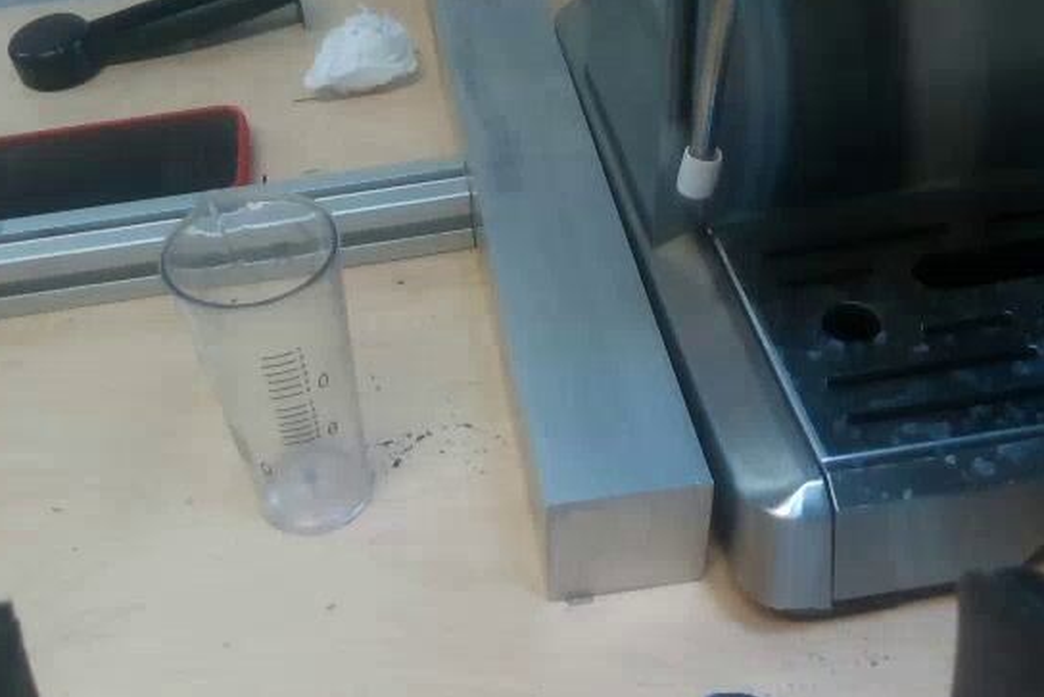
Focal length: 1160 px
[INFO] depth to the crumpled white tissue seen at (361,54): 584 mm
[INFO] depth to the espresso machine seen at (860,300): 386 mm
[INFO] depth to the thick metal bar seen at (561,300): 405 mm
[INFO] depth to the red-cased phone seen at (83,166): 546 mm
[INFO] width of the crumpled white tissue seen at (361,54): 52 mm
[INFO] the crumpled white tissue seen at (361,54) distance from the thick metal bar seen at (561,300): 242 mm
